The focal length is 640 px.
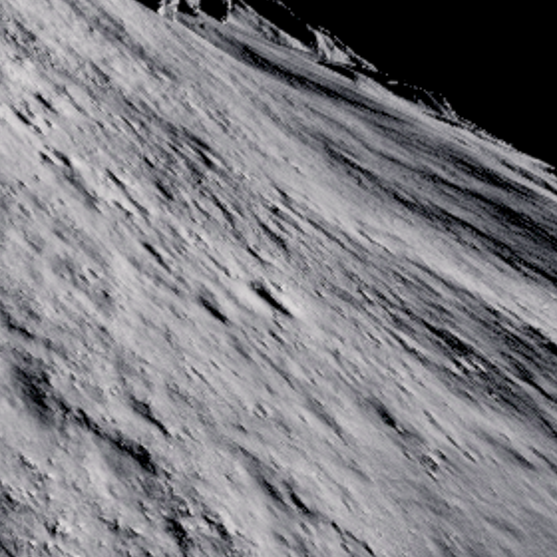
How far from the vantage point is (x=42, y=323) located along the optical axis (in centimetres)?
1037

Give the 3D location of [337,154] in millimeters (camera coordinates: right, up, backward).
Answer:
(4017, 8647, -49724)

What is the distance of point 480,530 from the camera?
13.0 m

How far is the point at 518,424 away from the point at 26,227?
15.3 m

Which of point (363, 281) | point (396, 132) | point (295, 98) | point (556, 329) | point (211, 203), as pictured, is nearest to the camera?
point (211, 203)

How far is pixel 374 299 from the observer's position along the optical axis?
23.7 meters

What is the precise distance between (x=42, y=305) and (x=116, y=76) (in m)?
22.6

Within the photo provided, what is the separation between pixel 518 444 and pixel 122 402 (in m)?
13.0

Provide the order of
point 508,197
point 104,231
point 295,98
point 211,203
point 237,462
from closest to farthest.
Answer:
point 237,462
point 104,231
point 211,203
point 295,98
point 508,197

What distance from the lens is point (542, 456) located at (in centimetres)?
1860

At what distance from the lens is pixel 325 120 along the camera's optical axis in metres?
61.5

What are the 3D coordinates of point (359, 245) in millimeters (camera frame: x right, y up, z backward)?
(3480, 1248, -29853)

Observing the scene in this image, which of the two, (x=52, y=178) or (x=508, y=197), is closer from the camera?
(x=52, y=178)

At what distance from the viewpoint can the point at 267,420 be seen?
12030 mm

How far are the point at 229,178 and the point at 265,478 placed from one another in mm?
18568

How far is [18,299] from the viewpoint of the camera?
10529 mm

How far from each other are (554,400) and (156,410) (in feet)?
60.8

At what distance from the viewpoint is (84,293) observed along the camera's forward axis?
1208 cm

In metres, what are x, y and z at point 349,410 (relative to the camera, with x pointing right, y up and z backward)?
(1.59, -3.10, -14.58)

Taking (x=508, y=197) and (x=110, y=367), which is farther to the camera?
(x=508, y=197)

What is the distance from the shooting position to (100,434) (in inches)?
349

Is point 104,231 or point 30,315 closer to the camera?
point 30,315

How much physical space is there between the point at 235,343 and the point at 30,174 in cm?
642
